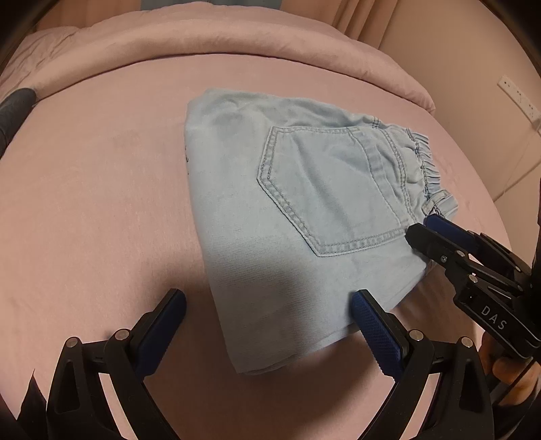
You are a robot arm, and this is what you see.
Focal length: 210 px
the spot at (404, 283) distance from viewpoint (cm)	13.6
the spot at (94, 240) range from camera (cm)	10.7
extra camera distance the spot at (368, 183) compared to the spot at (376, 396) (cm)	6.6
